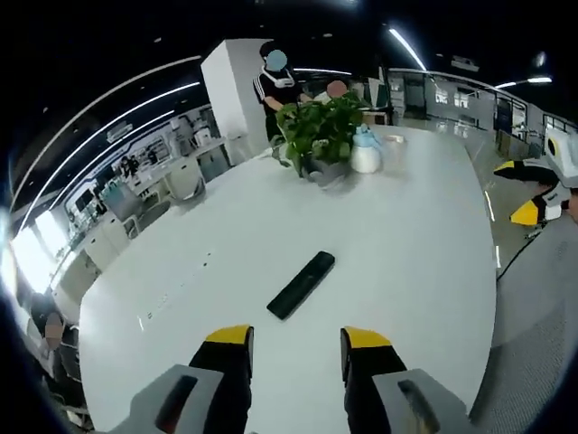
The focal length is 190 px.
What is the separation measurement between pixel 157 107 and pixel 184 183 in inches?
136.13

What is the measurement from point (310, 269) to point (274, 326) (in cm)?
12.0

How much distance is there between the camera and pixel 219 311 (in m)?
0.313

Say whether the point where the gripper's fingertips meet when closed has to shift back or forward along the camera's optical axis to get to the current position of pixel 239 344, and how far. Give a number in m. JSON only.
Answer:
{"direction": "back", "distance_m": 0.048}

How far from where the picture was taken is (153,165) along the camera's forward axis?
2.291 meters

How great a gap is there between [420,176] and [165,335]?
835mm

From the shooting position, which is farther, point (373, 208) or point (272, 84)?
point (272, 84)

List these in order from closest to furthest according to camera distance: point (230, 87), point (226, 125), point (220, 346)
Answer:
point (220, 346) < point (230, 87) < point (226, 125)

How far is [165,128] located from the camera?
350.5 centimetres

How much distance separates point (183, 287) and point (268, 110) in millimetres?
1366

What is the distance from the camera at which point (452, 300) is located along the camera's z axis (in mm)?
223

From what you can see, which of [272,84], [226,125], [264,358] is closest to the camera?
[264,358]

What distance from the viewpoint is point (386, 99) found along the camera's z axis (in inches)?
51.85

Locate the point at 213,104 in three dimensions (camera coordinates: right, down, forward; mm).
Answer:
(-1455, -2155, 2501)

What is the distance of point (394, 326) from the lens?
9.05 inches

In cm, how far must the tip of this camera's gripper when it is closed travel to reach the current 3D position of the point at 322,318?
17.5

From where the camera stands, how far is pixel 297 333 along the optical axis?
26.0 centimetres

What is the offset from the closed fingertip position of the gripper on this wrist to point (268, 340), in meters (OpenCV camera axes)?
(-0.044, 0.120, 0.134)

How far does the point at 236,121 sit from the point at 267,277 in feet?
9.527

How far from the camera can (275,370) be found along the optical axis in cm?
21.8

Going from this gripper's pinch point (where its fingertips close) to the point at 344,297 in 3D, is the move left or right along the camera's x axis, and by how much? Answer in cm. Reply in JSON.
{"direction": "right", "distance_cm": 7.8}

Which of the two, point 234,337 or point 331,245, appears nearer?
point 234,337

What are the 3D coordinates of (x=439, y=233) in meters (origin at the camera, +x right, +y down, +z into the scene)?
(0.311, 0.007, 0.338)

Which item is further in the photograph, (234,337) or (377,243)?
(377,243)

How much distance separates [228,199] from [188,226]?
181 millimetres

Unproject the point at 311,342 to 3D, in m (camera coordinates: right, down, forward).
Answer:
(0.018, 0.163, 0.245)

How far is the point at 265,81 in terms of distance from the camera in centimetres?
106.9
